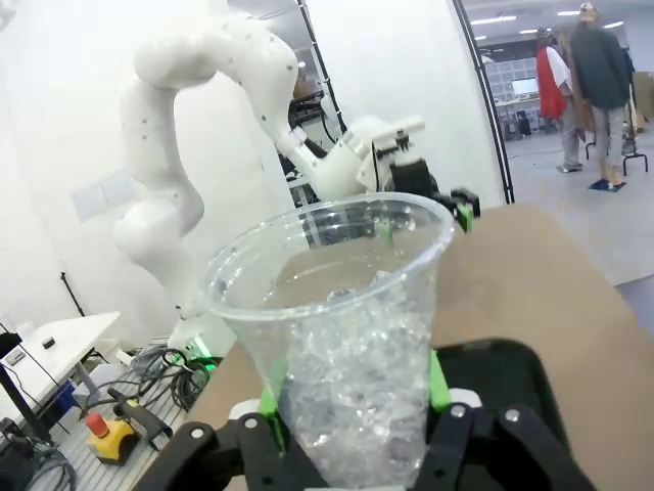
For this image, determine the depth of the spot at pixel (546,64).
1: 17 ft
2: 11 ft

2

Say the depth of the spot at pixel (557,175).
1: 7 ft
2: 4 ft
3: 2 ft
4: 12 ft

4

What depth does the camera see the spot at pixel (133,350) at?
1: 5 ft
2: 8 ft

2

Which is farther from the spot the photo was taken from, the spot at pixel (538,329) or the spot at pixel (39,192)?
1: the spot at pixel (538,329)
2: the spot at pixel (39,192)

2

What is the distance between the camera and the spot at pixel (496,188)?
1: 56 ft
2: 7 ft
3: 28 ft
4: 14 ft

2

